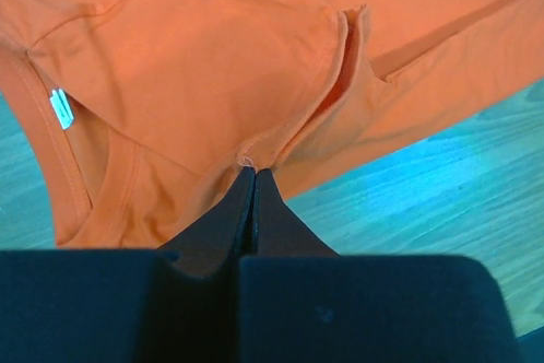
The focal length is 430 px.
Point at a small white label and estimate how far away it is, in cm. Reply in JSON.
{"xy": [58, 98], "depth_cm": 29.7}
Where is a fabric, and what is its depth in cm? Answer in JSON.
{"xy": [298, 14], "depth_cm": 32.2}
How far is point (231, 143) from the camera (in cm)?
32.3
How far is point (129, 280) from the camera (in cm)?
3.3
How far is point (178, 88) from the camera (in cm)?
31.7
